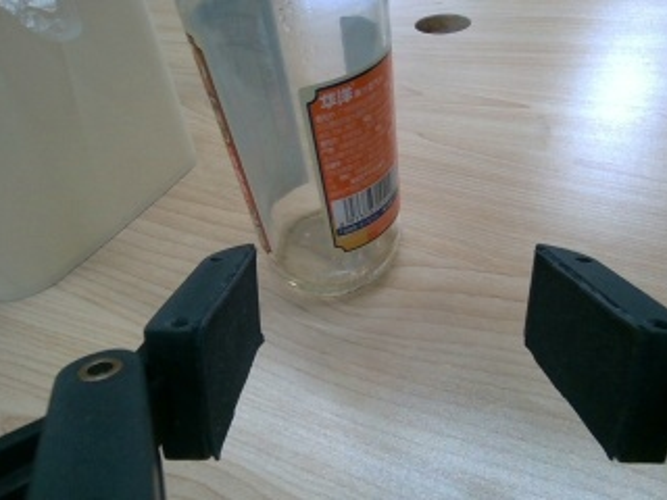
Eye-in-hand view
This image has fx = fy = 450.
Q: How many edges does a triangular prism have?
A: Nine edges
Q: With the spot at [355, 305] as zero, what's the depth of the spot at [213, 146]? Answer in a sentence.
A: That's about 11.1 cm.
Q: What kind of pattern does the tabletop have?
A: Light wood grain
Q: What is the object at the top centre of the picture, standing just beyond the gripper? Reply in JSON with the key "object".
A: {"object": "clear glass bottle or jar"}
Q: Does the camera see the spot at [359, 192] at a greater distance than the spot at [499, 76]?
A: no
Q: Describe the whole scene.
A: Two black gripper jaws are held open above a pale wooden table. Beyond them stands a clear glass container with an orange label, and a cream-coloured object is partly visible on the left. There is a round hole in the table near the top, and light reflects off the surface at the upper right.
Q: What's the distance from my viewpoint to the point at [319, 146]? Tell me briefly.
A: Around 13.9 cm.
